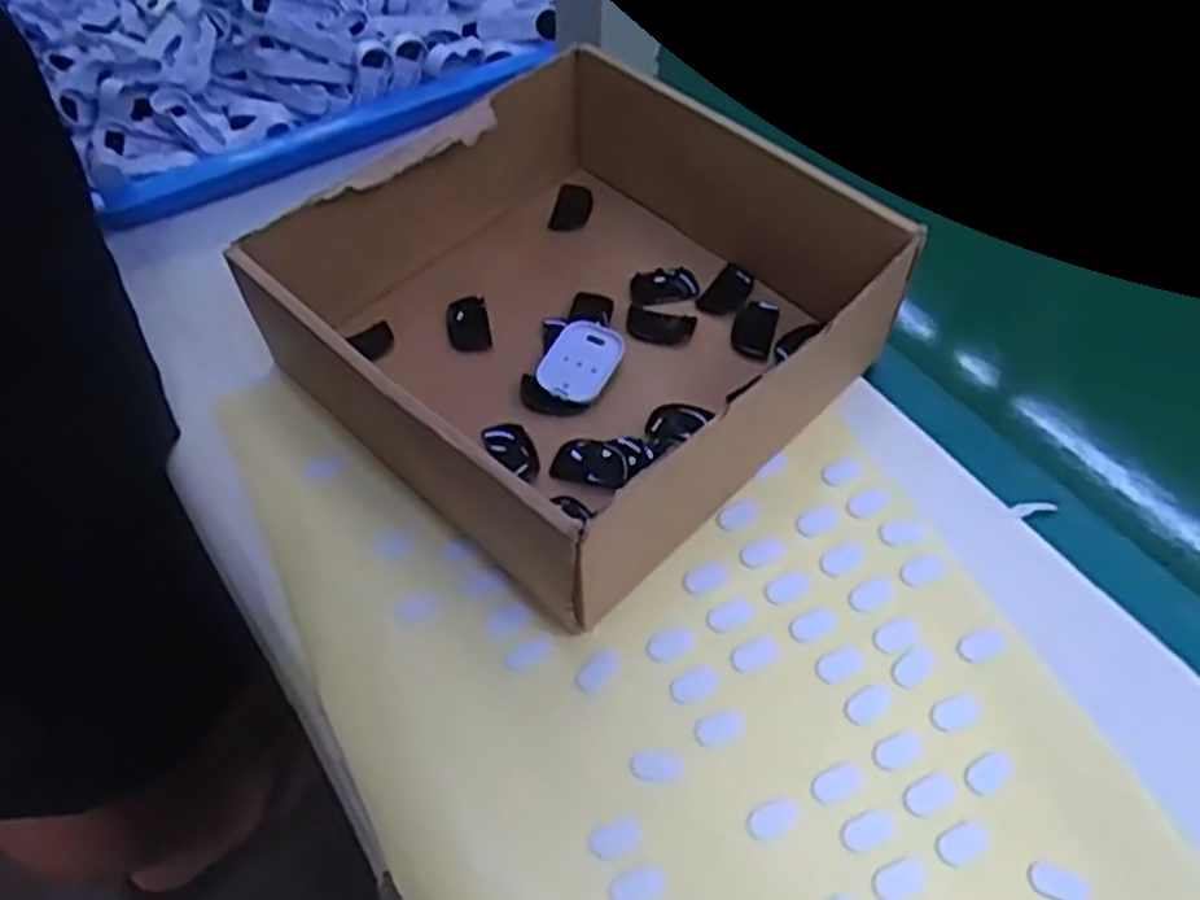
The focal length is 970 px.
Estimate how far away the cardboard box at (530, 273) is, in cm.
40.4
